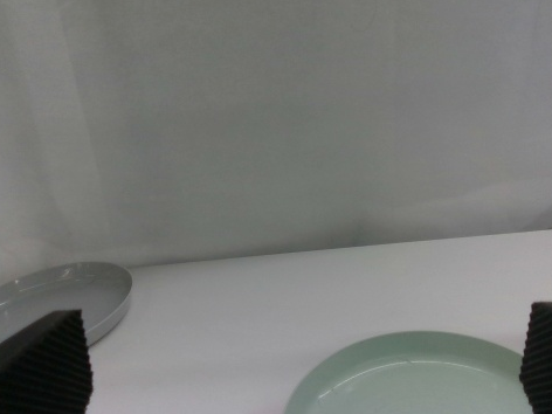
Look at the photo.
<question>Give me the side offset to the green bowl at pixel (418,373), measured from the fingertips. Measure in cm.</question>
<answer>9.1 cm to the right</answer>
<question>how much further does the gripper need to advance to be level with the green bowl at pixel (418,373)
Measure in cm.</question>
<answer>23.0 cm</answer>
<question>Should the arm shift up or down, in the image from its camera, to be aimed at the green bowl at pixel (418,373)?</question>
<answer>down</answer>
